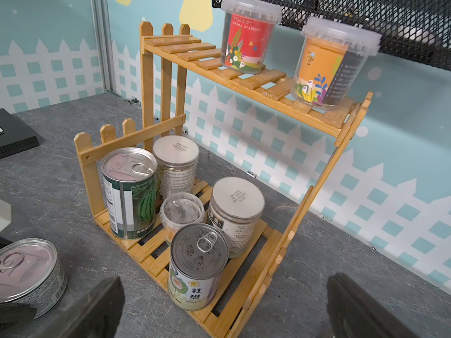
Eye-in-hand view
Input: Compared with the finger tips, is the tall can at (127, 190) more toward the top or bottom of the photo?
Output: top
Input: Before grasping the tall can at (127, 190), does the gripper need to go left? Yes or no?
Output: yes
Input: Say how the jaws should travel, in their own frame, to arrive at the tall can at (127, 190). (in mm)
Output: 133mm left, 69mm down and 191mm forward
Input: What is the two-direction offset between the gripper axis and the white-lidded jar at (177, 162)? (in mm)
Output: 84mm left and 70mm down
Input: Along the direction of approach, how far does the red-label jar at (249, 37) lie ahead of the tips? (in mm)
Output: 217mm
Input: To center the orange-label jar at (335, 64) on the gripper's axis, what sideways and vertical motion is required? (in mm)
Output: 97mm right and 79mm up
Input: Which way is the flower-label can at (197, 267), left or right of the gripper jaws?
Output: left
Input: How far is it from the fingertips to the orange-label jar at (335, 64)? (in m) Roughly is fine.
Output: 0.20m
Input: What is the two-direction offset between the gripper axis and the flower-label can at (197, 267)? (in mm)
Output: 35mm left and 129mm down
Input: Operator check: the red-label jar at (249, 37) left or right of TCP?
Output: right
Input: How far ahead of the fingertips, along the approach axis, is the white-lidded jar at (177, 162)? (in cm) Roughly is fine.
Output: 28cm
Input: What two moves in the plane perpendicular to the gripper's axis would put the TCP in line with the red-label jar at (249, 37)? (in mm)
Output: 26mm right and 102mm up
